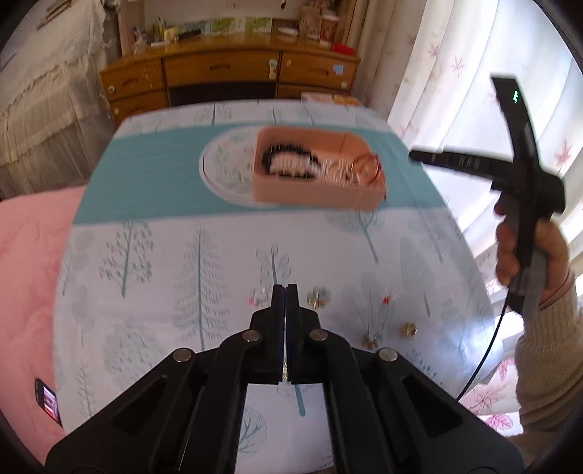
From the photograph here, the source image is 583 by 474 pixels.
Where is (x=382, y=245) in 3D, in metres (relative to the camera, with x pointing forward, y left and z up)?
(0.278, -0.127, -0.022)

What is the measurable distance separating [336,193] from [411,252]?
0.447 feet

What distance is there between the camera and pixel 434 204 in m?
0.341

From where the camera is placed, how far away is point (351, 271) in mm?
253

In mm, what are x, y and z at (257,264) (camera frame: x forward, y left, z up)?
(246, 31, -39)

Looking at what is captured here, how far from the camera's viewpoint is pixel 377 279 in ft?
0.820

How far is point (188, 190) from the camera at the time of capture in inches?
11.57

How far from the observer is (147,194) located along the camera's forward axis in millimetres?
282

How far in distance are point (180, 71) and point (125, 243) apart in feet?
2.792

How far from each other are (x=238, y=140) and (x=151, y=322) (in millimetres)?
317

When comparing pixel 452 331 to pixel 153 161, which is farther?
pixel 153 161

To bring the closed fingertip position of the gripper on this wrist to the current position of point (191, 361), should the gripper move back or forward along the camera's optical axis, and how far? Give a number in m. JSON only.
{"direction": "back", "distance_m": 0.071}

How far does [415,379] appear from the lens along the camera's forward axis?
50mm

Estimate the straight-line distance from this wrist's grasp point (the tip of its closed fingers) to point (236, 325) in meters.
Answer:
0.109

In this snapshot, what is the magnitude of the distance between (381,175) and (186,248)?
269mm

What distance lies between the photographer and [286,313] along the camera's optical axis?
9.4 centimetres

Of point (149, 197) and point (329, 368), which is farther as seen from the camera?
point (149, 197)

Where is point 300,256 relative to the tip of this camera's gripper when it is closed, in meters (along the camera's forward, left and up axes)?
(0.127, -0.017, 0.003)

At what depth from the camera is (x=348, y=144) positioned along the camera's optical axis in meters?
0.353

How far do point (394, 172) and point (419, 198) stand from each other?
0.069 m

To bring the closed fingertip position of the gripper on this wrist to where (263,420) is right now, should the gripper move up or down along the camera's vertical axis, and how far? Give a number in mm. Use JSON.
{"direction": "down", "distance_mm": 146}

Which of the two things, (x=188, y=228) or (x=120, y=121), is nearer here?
(x=188, y=228)

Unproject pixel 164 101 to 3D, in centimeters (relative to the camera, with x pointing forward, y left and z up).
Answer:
(78.7, 55.4, 58.1)

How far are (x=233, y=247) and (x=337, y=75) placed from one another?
3.029 ft

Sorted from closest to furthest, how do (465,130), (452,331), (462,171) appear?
(462,171), (452,331), (465,130)

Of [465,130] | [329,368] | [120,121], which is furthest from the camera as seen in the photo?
[120,121]

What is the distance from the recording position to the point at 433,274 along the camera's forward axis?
26.1 centimetres
